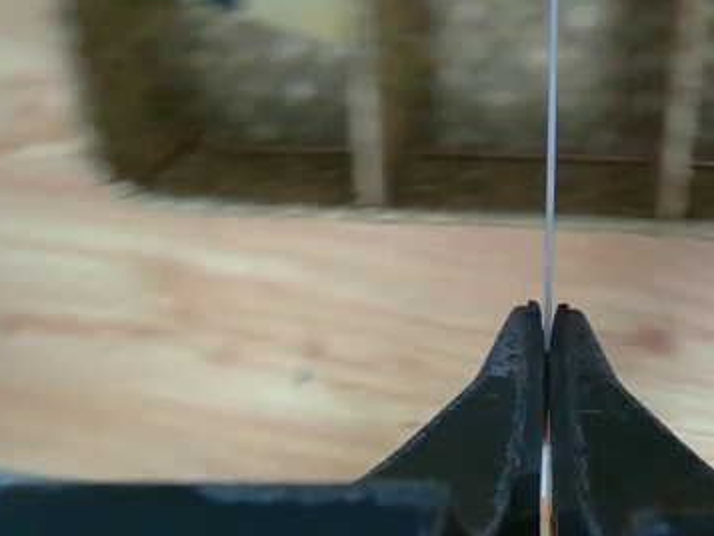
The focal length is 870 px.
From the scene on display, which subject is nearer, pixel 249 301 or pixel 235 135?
pixel 235 135

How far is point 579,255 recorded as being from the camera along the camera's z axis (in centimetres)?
30.4

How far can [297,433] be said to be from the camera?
0.37 metres

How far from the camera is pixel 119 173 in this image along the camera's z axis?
0.866ft

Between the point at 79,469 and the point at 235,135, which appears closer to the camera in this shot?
the point at 235,135

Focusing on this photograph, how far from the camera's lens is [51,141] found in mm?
338

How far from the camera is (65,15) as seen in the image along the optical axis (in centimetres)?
24.3

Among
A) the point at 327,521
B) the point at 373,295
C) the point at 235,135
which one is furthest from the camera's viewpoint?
the point at 373,295

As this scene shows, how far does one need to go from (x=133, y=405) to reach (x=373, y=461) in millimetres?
101

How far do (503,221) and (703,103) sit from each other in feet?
0.29

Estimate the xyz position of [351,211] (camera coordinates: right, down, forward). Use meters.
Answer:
(-0.001, -0.016, 0.247)

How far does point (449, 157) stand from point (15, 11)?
0.15 m

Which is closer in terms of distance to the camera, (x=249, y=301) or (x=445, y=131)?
(x=445, y=131)

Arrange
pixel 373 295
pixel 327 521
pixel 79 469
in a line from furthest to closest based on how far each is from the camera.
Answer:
pixel 79 469, pixel 373 295, pixel 327 521

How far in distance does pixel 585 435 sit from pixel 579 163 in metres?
0.21

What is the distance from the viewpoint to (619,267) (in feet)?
0.99

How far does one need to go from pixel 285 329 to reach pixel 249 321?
0.01 meters

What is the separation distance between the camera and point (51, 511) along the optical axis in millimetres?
38

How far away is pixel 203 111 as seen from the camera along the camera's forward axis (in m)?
0.31

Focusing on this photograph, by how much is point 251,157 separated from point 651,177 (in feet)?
0.44

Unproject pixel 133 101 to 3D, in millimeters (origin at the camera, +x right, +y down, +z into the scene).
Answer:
(-64, -50, 273)

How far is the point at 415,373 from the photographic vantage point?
0.34 meters

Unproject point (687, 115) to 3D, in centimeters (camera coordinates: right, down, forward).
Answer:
(8.6, -4.0, 21.4)
